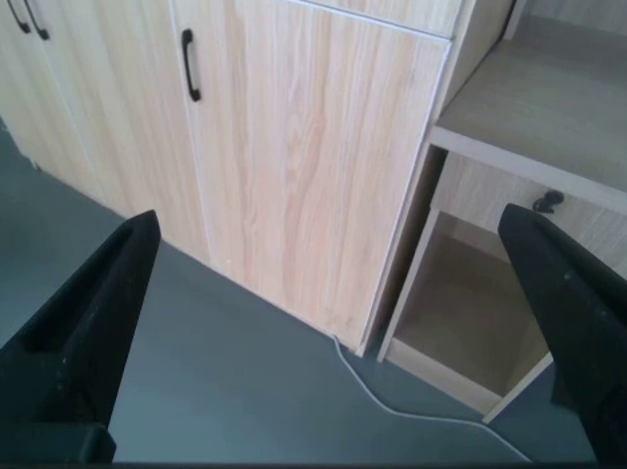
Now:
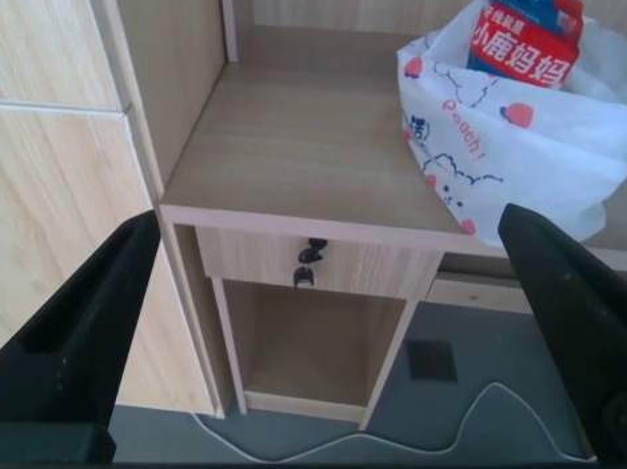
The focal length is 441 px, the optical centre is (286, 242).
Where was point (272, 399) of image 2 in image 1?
[414, 356]
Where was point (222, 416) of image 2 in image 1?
[360, 354]
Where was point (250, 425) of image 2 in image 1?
[381, 373]
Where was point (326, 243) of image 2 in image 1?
[562, 199]
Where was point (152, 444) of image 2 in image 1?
[296, 352]
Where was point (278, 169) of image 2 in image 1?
[537, 129]
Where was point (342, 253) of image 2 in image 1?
[574, 213]
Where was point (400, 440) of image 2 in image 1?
[523, 448]
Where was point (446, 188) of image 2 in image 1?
out of view
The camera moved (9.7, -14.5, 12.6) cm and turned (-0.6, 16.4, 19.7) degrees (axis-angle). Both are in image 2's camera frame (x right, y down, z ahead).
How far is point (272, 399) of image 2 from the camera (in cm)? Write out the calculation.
Match in image 1: (414, 356)
Lens distortion: small
With the camera's turn undone = (414, 356) rotated by (0.6, -16.4, -19.7) degrees = (315, 319)
Disparity in y = 319 − 399 = -80 px
Pixels from centre = 319 − 242 = 77 px
Depth = (focal length × move down − pixels from centre × move ahead) ÷ disparity = (441 × (-14.5) − 77 × 12.6) ÷ (-80) = (-6394.5 − 970.2) ÷ (-80) = -7364.7 ÷ (-80) = 92.1 cm
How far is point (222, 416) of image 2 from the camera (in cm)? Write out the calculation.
Match in image 1: (360, 354)
Lens distortion: small
With the camera's turn undone = (360, 354) rotated by (0.6, -16.4, -19.7) degrees = (267, 338)
Disparity in y = 338 − 416 = -78 px
Pixels from centre = 338 − 242 = 96 px
Depth = (focal length × move down − pixels from centre × move ahead) ÷ disparity = (441 × (-14.5) − 96 × 12.6) ÷ (-78) = (-6394.5 − 1209.6) ÷ (-78) = -7604.1 ÷ (-78) = 97.5 cm
